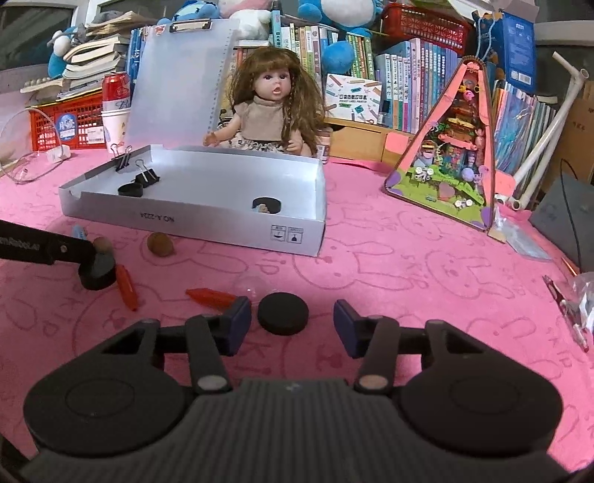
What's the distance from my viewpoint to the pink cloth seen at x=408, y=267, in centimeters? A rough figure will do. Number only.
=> 25
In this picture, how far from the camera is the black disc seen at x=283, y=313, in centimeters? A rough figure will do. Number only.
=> 17
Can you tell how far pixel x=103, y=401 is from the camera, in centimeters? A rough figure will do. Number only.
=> 4
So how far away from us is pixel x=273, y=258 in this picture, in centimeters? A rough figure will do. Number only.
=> 23
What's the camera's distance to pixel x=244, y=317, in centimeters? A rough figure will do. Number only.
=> 11
